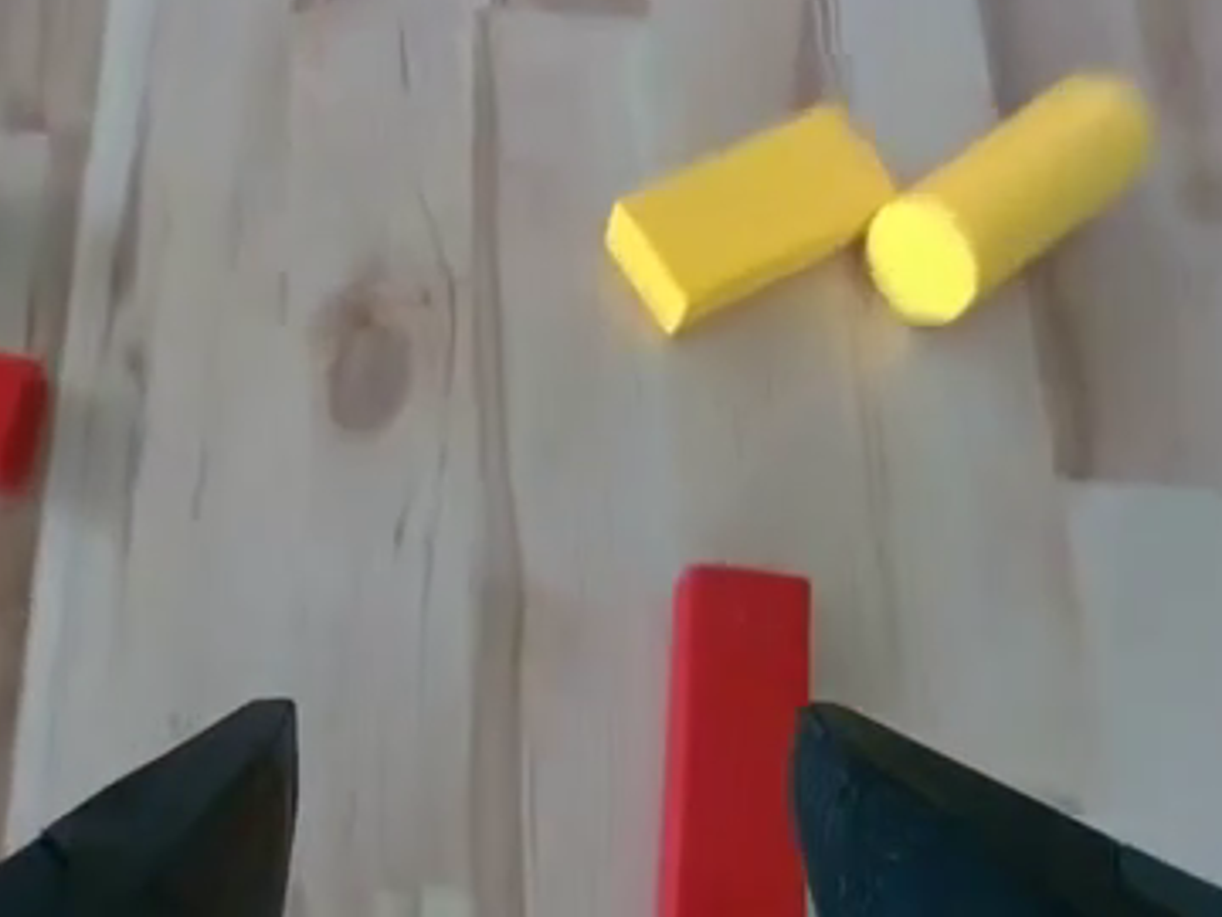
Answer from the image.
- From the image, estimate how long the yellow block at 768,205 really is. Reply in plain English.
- A ruler laid along the yellow block at 768,205 would read about 6.4 centimeters.
